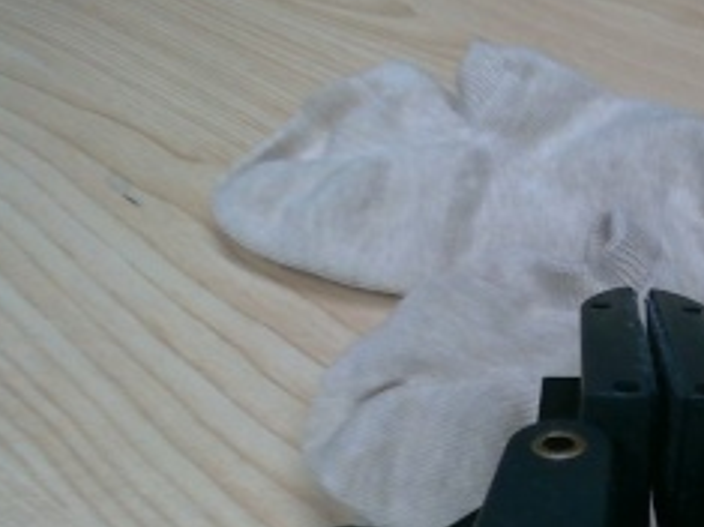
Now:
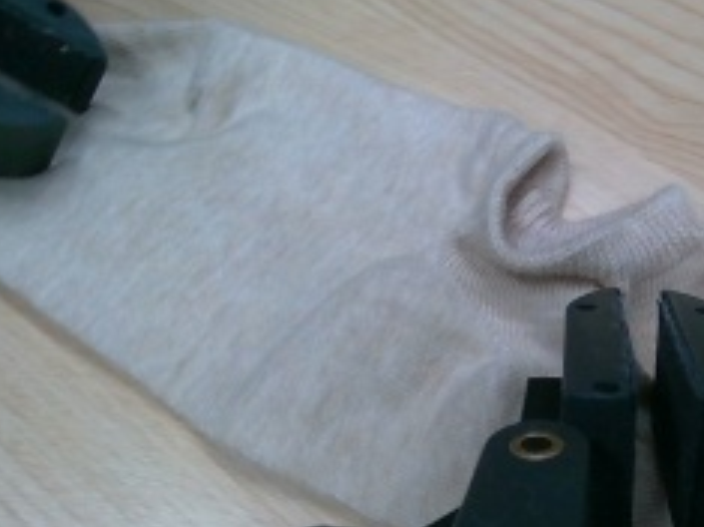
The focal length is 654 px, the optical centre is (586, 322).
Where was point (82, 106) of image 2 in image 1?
moved
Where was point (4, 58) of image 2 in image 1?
moved
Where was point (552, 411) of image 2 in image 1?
on the gripper
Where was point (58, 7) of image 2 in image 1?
moved
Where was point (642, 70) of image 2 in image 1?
out of view
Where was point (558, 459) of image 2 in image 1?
on the gripper
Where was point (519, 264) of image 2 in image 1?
moved
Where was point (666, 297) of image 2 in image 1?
on the gripper
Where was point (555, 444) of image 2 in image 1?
on the gripper
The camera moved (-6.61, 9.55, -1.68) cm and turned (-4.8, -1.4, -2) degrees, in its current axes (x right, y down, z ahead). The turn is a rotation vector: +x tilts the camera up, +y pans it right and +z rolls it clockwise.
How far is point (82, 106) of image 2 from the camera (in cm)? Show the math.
In image 1: it moved, so can't triangulate
Depth ~ 13.8 cm
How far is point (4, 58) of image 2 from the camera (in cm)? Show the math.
In image 1: it moved, so can't triangulate
Depth ~ 12.8 cm
